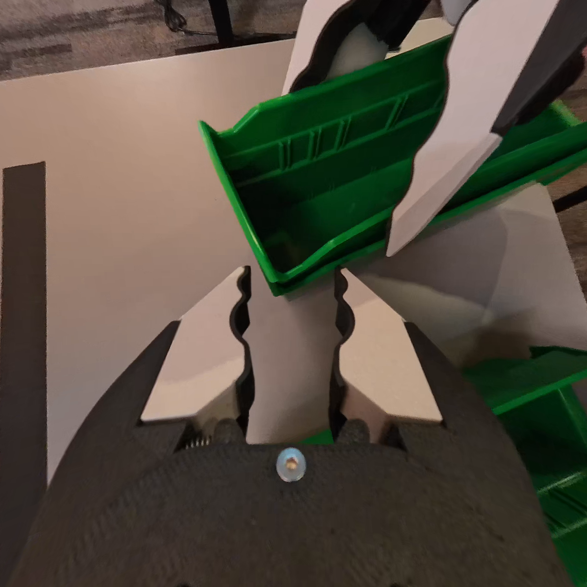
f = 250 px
Prompt: Length of the straight line joining the spot at pixel (525,367) and the spot at pixel (112,84)?
Options: 52.1 cm | 91.0 cm | 29.8 cm
Response: 52.1 cm

Prompt: how far away is the spot at pixel (104,35) from the camera in this shot
Options: 135.9 cm | 288.9 cm | 614.3 cm | 63.9 cm
Response: 135.9 cm

Prompt: Estimate how far from the lens the spot at pixel (338,107) is.
Options: 8.0 cm | 15.8 cm
Response: 15.8 cm

Prompt: Is the spot at pixel (342,85) nearer to the point the photo was taken from than the spot at pixel (112,84)?
Options: Yes | No
Response: Yes

